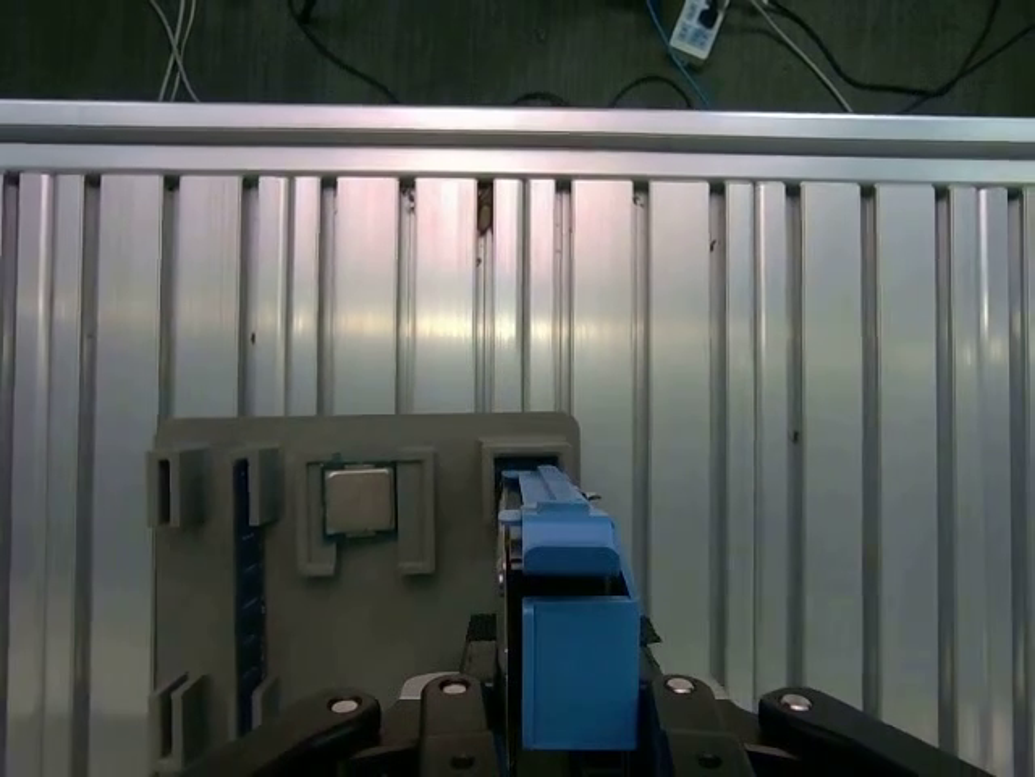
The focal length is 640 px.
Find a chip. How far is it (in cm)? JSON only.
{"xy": [359, 501], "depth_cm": 30.6}
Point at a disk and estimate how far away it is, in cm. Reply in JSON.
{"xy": [568, 624], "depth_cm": 11.4}
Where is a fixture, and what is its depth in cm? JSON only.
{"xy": [202, 614], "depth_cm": 31.2}
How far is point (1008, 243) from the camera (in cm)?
33.5
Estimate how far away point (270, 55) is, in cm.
117.5
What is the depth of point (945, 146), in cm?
33.4
